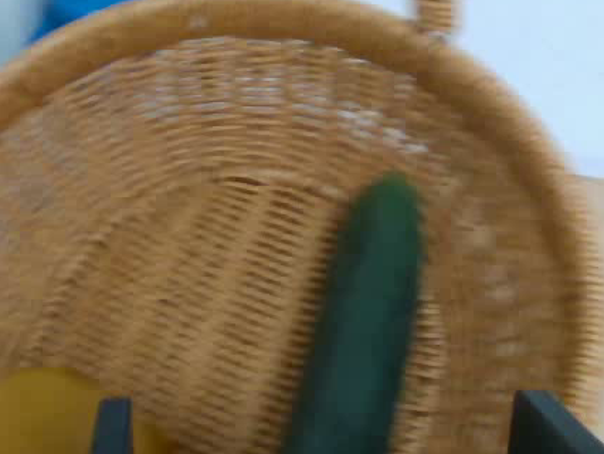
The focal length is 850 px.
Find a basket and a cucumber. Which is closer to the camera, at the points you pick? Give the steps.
Basket: pixel (151, 236), depth ~ 38.3 cm
Cucumber: pixel (355, 366), depth ~ 29.8 cm
Compare the depths: 29.8 < 38.3
Closer to the camera: cucumber
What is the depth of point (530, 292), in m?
0.304
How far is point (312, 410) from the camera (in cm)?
29.2
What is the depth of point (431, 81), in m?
0.323
